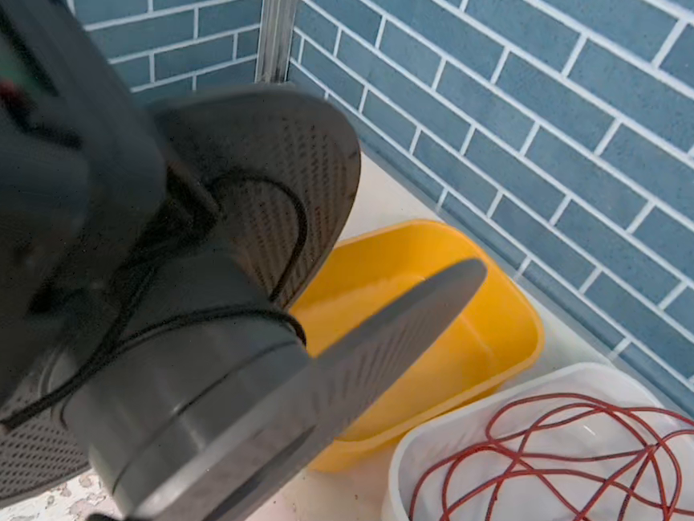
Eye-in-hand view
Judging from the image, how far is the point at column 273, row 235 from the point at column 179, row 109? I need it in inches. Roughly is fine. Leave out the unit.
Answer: 3
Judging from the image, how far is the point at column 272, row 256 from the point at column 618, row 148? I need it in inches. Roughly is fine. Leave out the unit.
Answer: 17
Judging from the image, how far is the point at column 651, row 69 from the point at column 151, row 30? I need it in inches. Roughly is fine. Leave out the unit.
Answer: 20
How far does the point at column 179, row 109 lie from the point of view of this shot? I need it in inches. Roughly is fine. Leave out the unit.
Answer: 5
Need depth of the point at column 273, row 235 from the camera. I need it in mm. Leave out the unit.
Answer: 191
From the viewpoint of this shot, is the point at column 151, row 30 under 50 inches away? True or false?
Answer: True
